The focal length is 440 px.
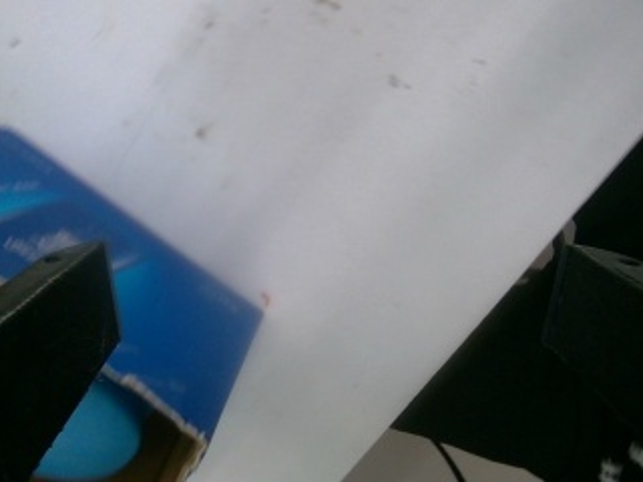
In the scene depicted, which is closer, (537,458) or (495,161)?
(495,161)

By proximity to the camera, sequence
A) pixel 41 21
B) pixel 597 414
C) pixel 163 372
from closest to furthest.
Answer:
pixel 163 372 → pixel 41 21 → pixel 597 414

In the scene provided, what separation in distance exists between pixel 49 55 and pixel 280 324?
0.269 m

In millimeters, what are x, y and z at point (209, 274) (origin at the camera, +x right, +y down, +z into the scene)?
(-88, 26, 338)

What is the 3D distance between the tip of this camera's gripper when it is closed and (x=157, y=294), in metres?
0.177

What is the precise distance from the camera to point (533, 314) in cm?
44.6

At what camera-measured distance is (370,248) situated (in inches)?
13.15

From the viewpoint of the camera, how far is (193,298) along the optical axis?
0.285 meters

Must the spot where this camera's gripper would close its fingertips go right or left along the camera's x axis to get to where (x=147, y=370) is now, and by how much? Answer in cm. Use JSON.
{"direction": "left", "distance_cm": 8.1}

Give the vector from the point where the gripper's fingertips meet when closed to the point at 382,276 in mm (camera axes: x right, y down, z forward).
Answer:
(45, 19, 224)

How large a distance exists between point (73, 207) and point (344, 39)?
21.8 centimetres

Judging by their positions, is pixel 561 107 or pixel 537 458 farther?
pixel 537 458

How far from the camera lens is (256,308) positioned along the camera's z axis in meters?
0.342

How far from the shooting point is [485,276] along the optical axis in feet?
1.108

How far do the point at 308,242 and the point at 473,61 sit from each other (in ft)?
0.562

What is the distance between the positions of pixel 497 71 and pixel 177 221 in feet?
0.836

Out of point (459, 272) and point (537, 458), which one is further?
point (537, 458)

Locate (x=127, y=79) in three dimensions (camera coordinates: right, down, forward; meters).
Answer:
(-0.144, -0.120, 0.312)

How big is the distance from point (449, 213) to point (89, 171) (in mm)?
275

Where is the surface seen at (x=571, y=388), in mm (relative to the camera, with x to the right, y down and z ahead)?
(253, 150, 461)

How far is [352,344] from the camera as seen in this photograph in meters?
0.349

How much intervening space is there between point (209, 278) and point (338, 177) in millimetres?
125

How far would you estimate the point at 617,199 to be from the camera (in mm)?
438

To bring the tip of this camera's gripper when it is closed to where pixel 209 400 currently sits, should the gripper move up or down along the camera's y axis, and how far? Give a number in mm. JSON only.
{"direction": "down", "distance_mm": 70}

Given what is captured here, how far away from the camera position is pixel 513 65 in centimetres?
30.9

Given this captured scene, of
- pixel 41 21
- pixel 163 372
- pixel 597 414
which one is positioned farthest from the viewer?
pixel 597 414

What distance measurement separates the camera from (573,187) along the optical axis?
32.5cm
